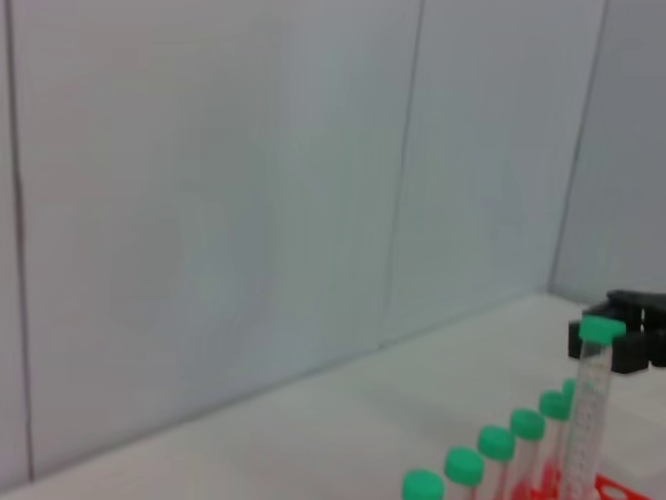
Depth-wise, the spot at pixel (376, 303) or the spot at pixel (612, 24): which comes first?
the spot at pixel (376, 303)
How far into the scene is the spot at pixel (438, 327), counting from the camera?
0.865 m
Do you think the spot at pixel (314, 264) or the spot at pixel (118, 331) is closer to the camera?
the spot at pixel (118, 331)
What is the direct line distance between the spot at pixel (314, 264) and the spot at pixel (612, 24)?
0.550 m
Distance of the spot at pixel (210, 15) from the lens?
0.512 m
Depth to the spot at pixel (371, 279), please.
0.744 m
